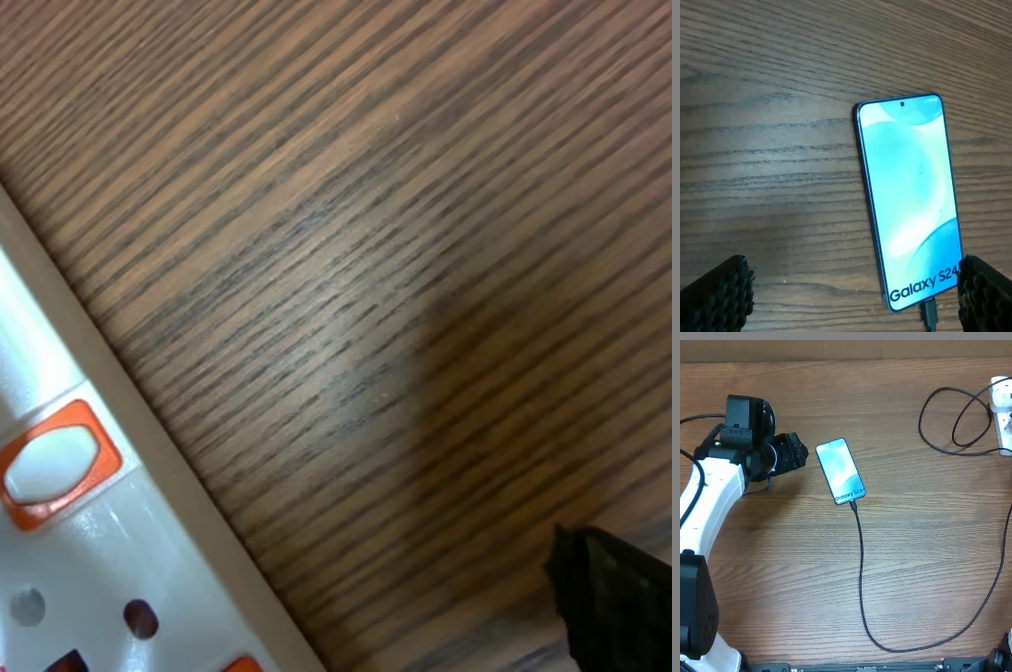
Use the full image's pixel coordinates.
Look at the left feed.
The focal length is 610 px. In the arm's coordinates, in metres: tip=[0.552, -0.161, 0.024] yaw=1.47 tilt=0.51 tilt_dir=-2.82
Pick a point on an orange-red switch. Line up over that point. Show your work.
Orange-red switch: pixel (53, 463)
Going straight down, the gripper lands at: (301, 510)
Offset right in the image ≈ -0.041 m
Offset up in the image ≈ 0.011 m
Image right, in the arm's axes = (cos(yaw), sin(yaw)) = (cos(1.47), sin(1.47)) = (0.101, 0.995)
Image up, in the arm's axes = (-sin(yaw), cos(yaw)) = (-0.995, 0.101)
Move = offset right × image right + offset up × image up = -0.041 × (0.101, 0.995) + 0.011 × (-0.995, 0.101) = (-0.015, -0.040) m
Goal = tip + move = (0.552, -0.161) + (-0.015, -0.040) = (0.537, -0.201) m
Length of the move = √((-0.015)² + (-0.040)²) = 0.043 m
Lined up already (within 0.02 m)? 0.043 ≥ 0.02, so no
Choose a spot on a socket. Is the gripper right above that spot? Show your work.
Socket: pixel (109, 542)
Going straight down, the gripper lands at: (301, 510)
Offset right in the image ≈ -0.030 m
Offset up in the image ≈ -0.002 m
Image right, in the arm's axes = (cos(yaw), sin(yaw)) = (cos(1.47), sin(1.47)) = (0.101, 0.995)
Image up, in the arm's axes = (-sin(yaw), cos(yaw)) = (-0.995, 0.101)
Move = offset right × image right + offset up × image up = -0.030 × (0.101, 0.995) + (-0.002) × (-0.995, 0.101) = (-0.001, -0.030) m
Goal = tip + move = (0.552, -0.161) + (-0.001, -0.030) = (0.551, -0.191) m
Length of the move = √((-0.001)² + (-0.030)²) = 0.030 m
Lined up (within 0.02 m)? 0.030 ≥ 0.02, so no
